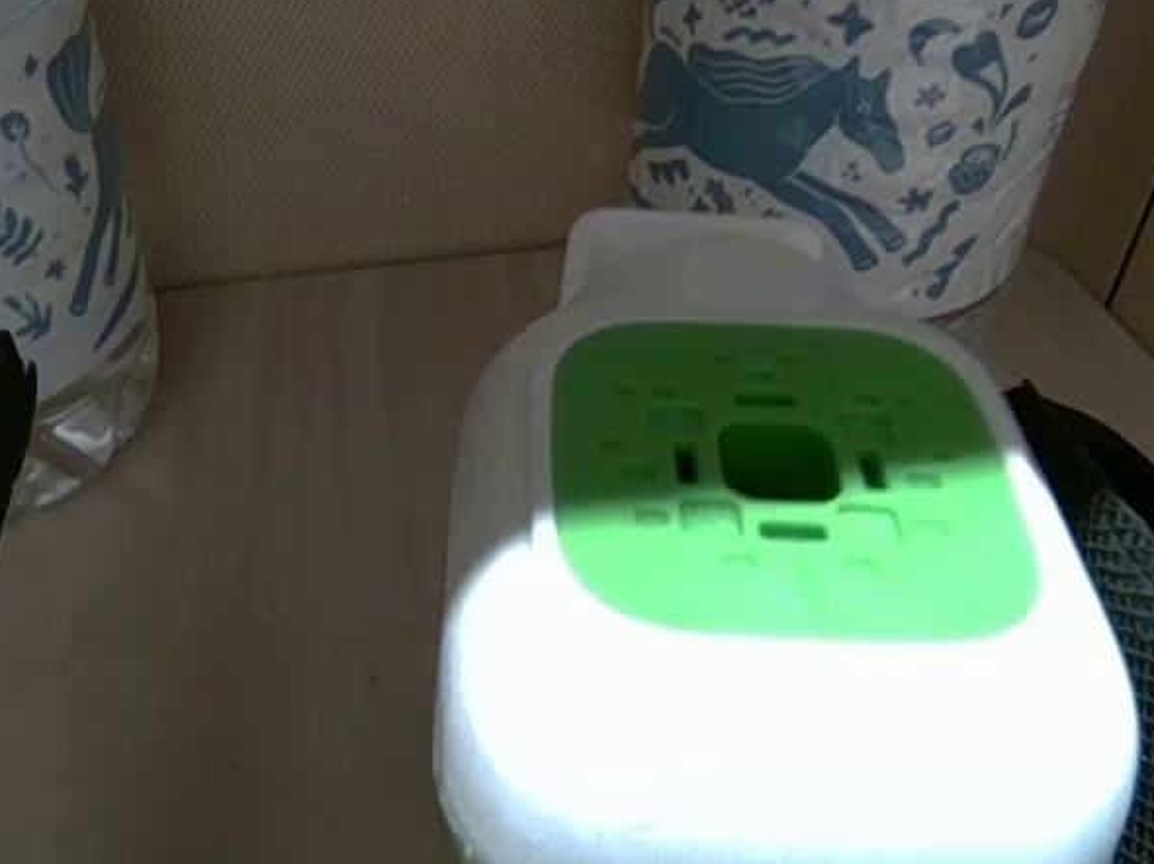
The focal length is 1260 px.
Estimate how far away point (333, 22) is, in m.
0.214
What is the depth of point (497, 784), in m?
0.083
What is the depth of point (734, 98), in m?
0.185
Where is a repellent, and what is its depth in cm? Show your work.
Location: (785, 675)
Endpoints: (441, 645), (1137, 705)
Size in pixels = √((1137 − 441)² + (705 − 645)²) = 699 px
Physical size ≈ 4.6 cm
Depth = focal length × physical size ÷ size in pixels = 1260 × 4.6 ÷ 699 = 8.3 cm
